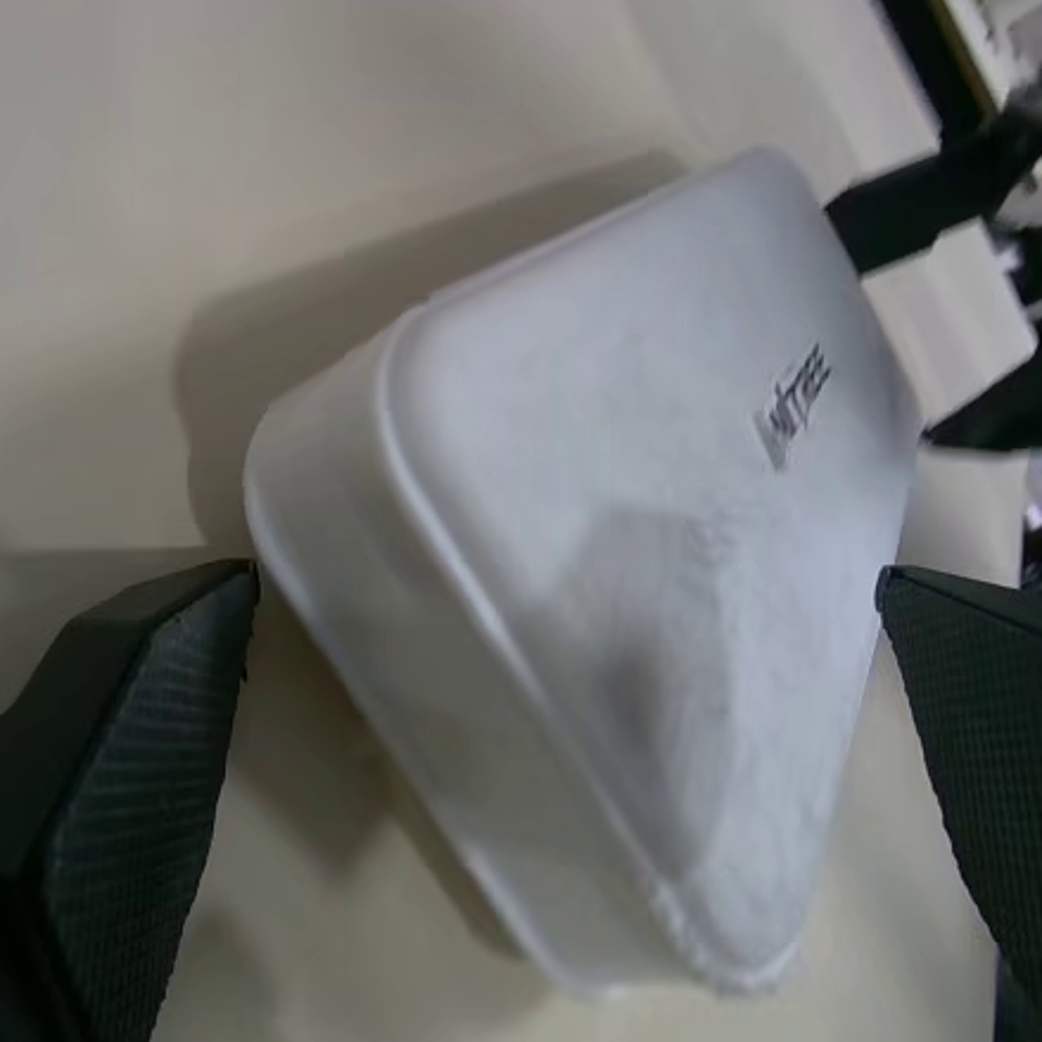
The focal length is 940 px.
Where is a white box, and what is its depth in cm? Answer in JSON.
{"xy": [577, 523], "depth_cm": 9.3}
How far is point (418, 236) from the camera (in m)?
0.147
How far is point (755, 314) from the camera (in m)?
0.149
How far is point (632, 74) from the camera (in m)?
0.244
